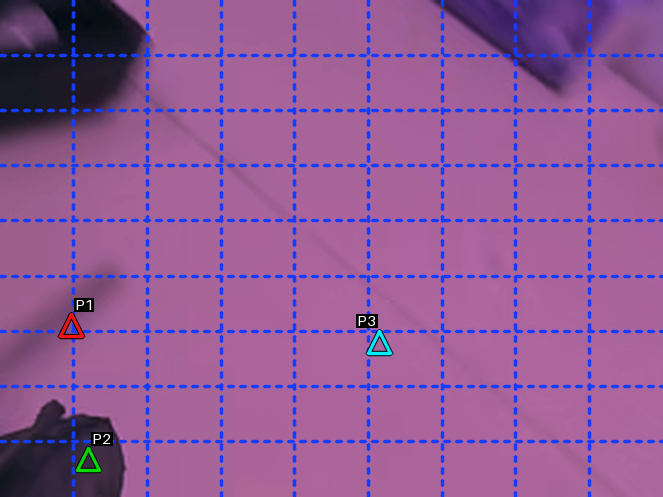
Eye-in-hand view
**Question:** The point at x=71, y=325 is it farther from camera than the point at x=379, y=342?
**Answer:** no

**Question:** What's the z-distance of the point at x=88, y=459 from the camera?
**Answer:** 3.6 in

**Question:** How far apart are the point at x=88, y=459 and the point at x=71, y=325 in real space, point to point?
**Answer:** 6.6 in

